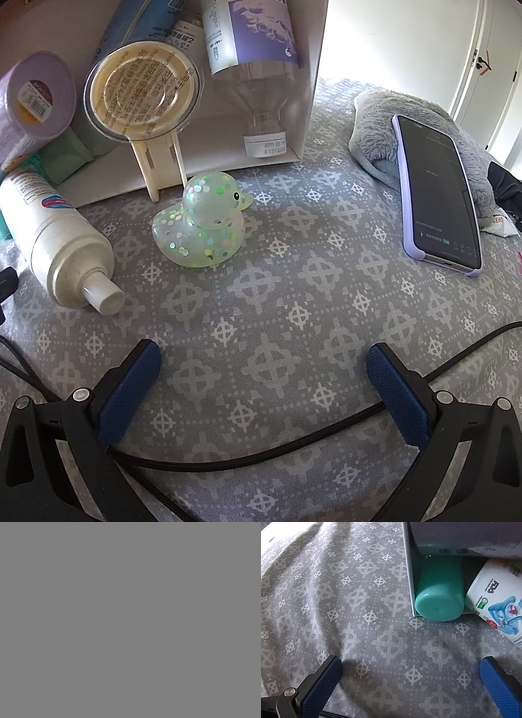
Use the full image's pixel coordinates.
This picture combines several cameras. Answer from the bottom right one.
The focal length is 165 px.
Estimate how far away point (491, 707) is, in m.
0.083
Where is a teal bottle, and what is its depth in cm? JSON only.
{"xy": [439, 595], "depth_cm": 9.4}
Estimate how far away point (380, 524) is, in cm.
23.0
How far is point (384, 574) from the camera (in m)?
0.158
